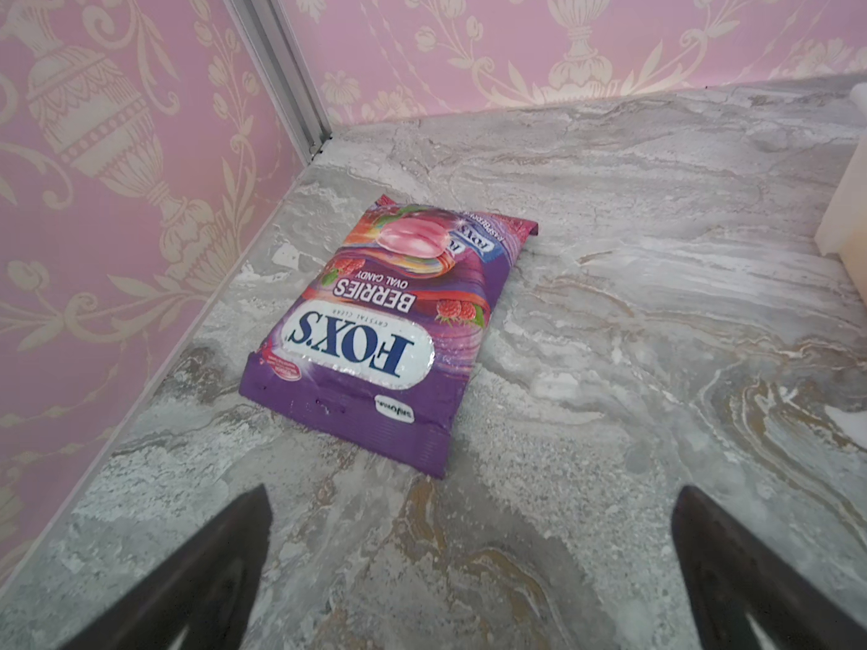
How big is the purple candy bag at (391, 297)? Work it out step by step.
Physical size ≈ 14.5 cm
Edges: (338, 436), (427, 206)
Apparent size = √((427 - 338)² + (436 - 206)²) = 247 px
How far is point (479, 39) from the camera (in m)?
0.44
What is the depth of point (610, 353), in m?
0.23
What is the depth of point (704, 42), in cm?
40.4
